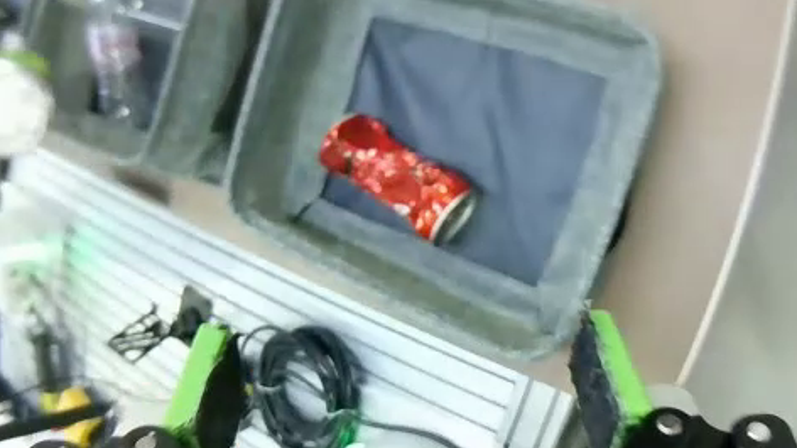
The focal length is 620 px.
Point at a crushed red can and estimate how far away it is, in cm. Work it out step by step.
Position in the image: (431, 195)
Endpoints: (329, 130), (465, 221)
Size in pixels = √((465 − 329)² + (221 − 130)²) = 164 px
True size ≈ 12.4 cm
Depth = focal length × true size / size in pixels = 620 × 12.4 / 164 = 46.9 cm
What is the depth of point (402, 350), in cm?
65.5
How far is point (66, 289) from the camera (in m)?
0.95
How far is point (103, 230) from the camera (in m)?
0.90
